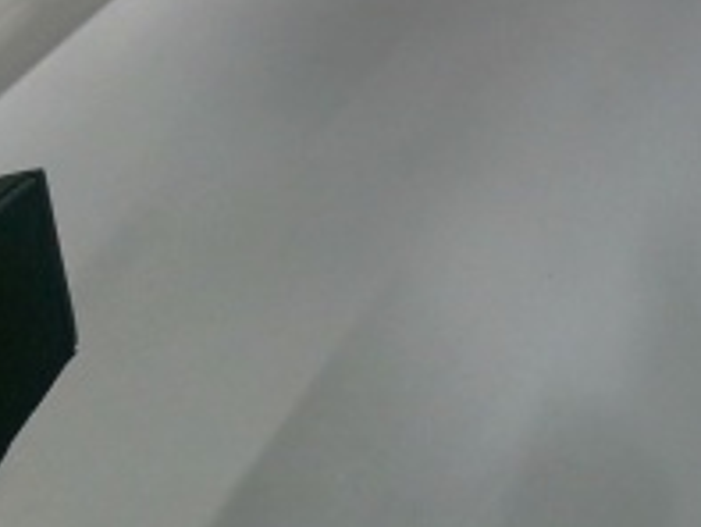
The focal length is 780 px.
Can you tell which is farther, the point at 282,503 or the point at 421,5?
the point at 421,5

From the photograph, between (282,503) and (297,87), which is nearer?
(282,503)

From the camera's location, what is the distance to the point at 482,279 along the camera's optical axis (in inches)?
5.59

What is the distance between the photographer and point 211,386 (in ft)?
0.462

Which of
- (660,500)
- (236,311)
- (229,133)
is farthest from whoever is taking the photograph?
(229,133)

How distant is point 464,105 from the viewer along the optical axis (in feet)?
0.540

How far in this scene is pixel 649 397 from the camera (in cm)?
12.5

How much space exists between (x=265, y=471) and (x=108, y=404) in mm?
33

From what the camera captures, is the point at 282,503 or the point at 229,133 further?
the point at 229,133

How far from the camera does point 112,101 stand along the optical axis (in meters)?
0.184

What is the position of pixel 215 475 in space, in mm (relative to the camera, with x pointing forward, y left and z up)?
(132, 22, -35)

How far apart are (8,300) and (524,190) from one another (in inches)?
3.95

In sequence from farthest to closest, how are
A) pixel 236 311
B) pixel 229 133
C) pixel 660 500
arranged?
pixel 229 133 → pixel 236 311 → pixel 660 500

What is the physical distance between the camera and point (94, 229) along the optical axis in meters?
0.164

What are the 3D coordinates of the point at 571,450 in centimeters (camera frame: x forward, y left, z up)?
(12.3, -3.5, -3.0)

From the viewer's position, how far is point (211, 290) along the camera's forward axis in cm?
15.1

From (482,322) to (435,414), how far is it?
0.062ft

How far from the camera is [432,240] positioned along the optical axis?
0.148 metres

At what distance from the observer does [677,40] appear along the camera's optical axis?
16.4 centimetres

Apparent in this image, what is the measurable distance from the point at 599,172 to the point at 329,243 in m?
0.055

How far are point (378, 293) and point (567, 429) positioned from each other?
4.1 centimetres

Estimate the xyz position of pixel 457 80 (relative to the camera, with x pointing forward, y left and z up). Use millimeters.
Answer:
(168, -24, 41)

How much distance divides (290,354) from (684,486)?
6.9 centimetres
